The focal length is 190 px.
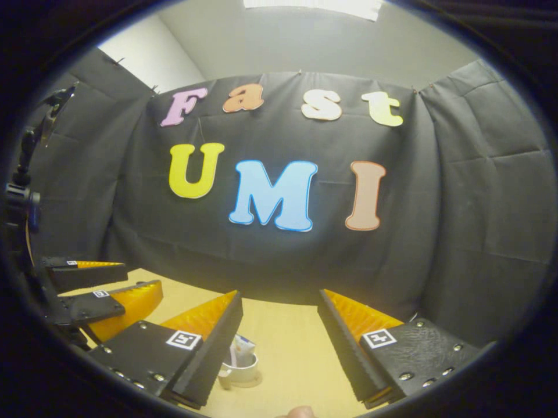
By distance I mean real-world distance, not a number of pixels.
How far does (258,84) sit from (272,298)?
122.8 centimetres

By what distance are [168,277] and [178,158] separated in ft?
2.331

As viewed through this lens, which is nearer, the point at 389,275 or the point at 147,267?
the point at 389,275

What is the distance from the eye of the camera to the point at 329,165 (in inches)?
27.79

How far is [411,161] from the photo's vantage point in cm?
63.2

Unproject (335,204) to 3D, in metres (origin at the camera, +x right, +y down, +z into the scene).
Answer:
(0.213, -0.020, 0.689)

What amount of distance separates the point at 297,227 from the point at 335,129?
50.4 centimetres

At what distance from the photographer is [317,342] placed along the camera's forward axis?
413 millimetres

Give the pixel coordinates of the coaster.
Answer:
[241, 381]

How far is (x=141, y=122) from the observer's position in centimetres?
86.2

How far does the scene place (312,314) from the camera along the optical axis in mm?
589

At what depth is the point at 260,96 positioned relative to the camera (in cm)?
80.1

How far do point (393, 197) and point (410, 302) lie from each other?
54.3 centimetres

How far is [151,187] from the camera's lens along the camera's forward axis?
0.846 m

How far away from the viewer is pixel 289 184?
28.80 inches

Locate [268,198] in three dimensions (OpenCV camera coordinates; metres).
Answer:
(-0.043, -0.046, 0.749)

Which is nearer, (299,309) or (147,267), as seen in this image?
(299,309)
